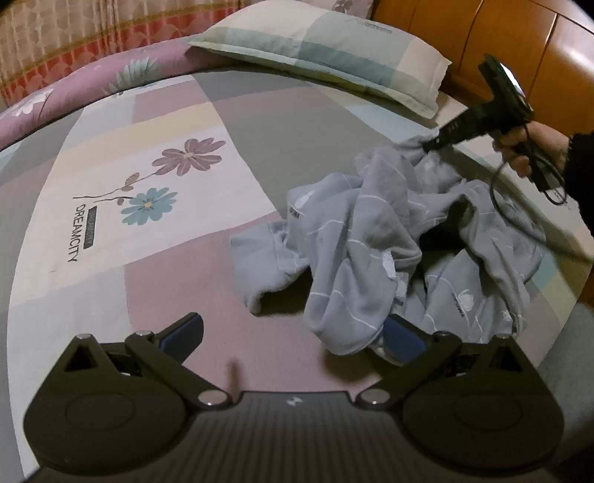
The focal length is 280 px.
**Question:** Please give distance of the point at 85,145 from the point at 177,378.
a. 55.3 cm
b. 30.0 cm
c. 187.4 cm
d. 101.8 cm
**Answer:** a

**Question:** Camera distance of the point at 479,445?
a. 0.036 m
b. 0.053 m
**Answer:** a

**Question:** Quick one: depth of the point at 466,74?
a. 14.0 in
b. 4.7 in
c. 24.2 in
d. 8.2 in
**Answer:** c

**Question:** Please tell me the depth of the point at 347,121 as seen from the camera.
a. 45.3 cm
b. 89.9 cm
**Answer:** a

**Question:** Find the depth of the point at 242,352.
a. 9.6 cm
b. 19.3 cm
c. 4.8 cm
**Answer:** b

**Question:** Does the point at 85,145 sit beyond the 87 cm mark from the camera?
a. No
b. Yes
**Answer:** a

